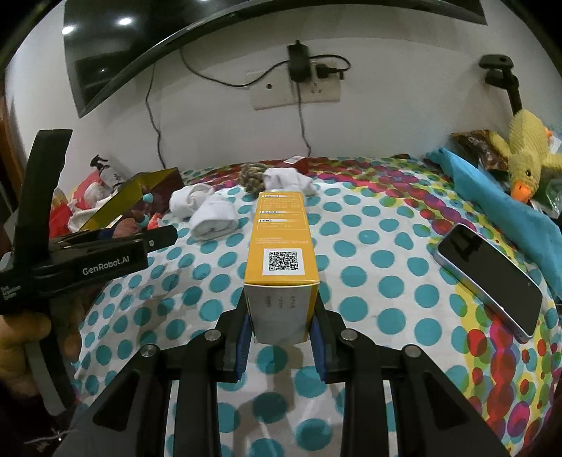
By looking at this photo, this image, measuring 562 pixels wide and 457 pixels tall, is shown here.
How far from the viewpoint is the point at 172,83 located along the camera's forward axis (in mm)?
359

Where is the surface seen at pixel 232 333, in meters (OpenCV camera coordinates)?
(-0.019, 0.037, 0.078)

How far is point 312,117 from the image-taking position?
366mm

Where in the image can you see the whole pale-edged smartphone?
(488,281)

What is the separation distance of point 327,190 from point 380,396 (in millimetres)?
289

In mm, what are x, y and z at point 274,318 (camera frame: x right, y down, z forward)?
(-3, 37, 95)

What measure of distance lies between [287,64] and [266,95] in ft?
0.25

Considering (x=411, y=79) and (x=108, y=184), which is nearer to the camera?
(x=411, y=79)

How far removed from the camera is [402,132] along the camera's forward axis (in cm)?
33.2

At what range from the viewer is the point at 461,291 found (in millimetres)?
142

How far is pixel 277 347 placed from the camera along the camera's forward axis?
0.494 feet

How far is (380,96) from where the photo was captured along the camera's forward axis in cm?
30.0

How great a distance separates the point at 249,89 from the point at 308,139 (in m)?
0.16

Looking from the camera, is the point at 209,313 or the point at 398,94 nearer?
the point at 209,313

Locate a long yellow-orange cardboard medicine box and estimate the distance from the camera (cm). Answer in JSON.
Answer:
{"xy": [283, 246], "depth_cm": 9.8}

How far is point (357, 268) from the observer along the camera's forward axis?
193 mm

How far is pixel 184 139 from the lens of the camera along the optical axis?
460 millimetres

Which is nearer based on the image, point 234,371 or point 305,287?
point 234,371

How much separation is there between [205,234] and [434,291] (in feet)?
0.86

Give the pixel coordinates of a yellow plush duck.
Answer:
[527,155]
